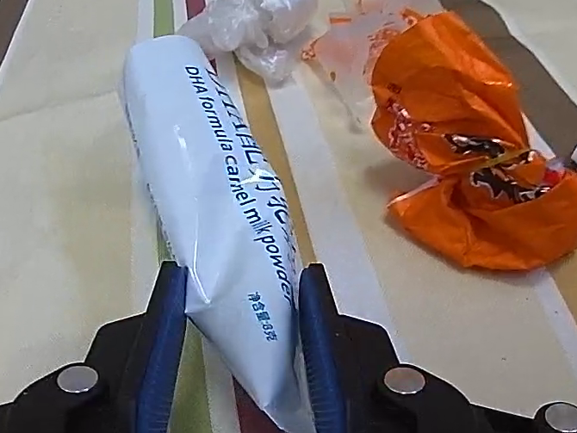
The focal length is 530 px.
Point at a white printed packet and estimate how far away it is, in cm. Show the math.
Pixel: (211, 182)
Edge pixels: (175, 258), (290, 221)
Size in pixels = √((290 - 175)² + (258 - 221)²) = 121 px
Actual size ≈ 3.0 cm
Depth = focal length · actual size / size in pixels = 530 · 3.0 / 121 = 13.1 cm
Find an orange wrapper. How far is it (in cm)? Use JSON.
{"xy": [493, 205], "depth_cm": 15.0}
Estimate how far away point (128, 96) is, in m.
0.160
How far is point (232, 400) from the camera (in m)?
0.142
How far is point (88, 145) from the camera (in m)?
0.230
